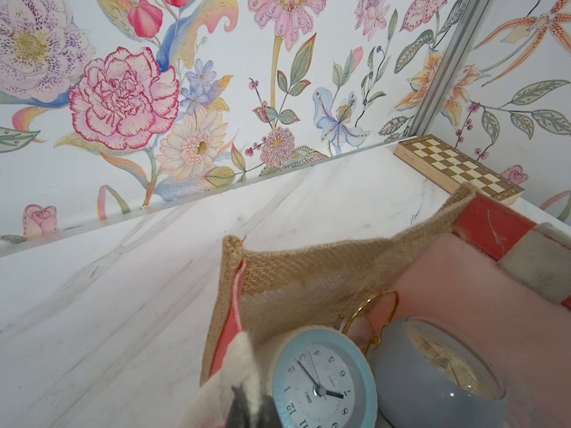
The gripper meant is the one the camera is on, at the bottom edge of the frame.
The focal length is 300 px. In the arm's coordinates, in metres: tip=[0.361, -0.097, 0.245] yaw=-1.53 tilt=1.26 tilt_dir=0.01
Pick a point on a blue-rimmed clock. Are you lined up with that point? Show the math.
Blue-rimmed clock: at (321, 384)
Spot straight below the gripper: (255, 414)
Gap right in the image: about 0.053 m
Gap up in the image: about 0.047 m
Image right, in the arm's axes = (cos(yaw), sin(yaw)) = (cos(-1.53), sin(-1.53)) = (0.041, -0.999)
Image up, in the arm's axes = (-sin(yaw), cos(yaw)) = (0.999, 0.041)
Move = gap right * image right + gap up * image up = 0.053 * (0.041, -0.999) + 0.047 * (0.999, 0.041) = (0.049, -0.051) m
Target = tip + move = (0.361, -0.097) + (0.049, -0.051) = (0.410, -0.148) m
Length of the move = sqrt(0.049^2 + (-0.051)^2) = 0.071 m
Lined up (within 0.02 m)? 0.071 >= 0.02, so no
